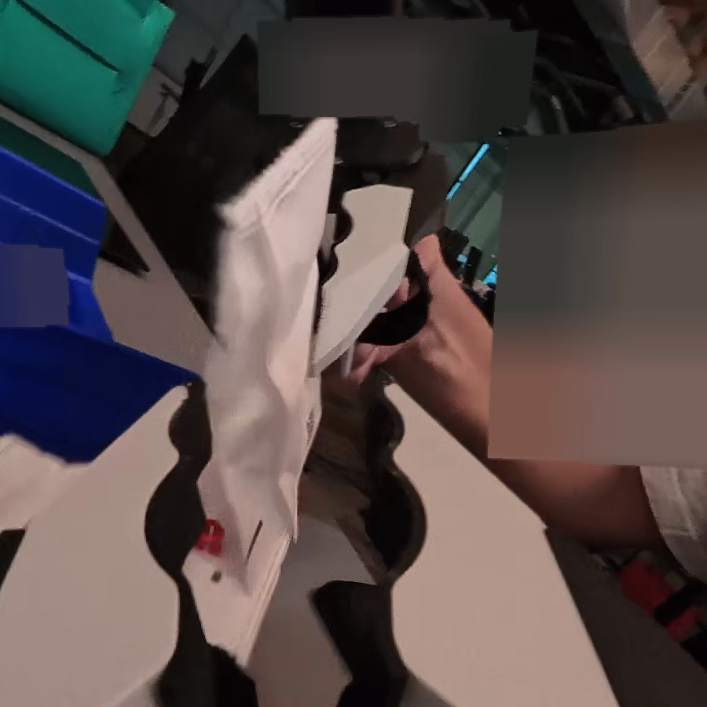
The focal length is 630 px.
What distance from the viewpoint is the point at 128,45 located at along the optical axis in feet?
3.587

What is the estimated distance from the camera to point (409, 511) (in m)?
0.097

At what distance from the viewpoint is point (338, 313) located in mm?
204

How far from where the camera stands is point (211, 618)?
147 millimetres

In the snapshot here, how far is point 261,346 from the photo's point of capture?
0.142 metres

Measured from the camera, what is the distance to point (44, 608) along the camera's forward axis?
0.073 m

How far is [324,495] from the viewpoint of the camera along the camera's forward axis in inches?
89.97
